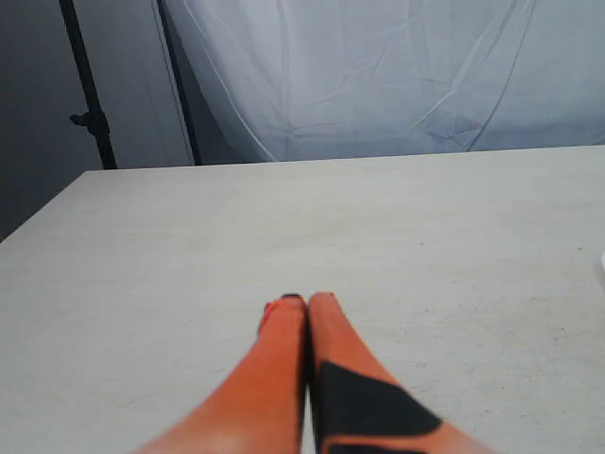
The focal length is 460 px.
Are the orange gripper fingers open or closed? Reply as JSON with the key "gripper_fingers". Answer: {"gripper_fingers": "closed"}
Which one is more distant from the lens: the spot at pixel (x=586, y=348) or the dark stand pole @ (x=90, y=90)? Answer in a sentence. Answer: It would be the dark stand pole @ (x=90, y=90).
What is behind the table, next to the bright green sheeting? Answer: The sheeting behind the table is a pale bluish grey, not bright green, and a dark pole stands to the left of it.
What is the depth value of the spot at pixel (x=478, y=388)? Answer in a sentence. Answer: It's about 338 millimeters away.
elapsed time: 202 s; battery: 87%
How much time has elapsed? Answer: 202 s
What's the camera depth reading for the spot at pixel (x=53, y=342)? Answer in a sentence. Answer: The camera is 411 millimeters from the spot at pixel (x=53, y=342).
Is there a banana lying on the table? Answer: No, there isn't.
